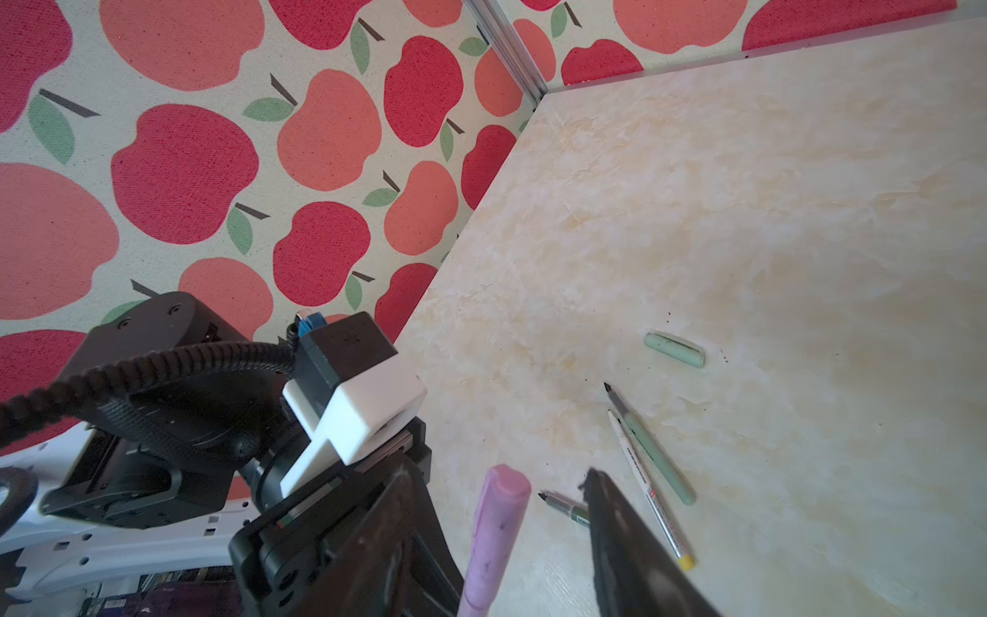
With the picture turned half a revolution, where would the gripper lie relative to the white pen at pixel x=639, y=472, right or left?

right

If the gripper moved sideways into the dark green pen at pixel x=560, y=502, which side of the gripper, right or left, would lead into the contact, as the camera sees it?

right

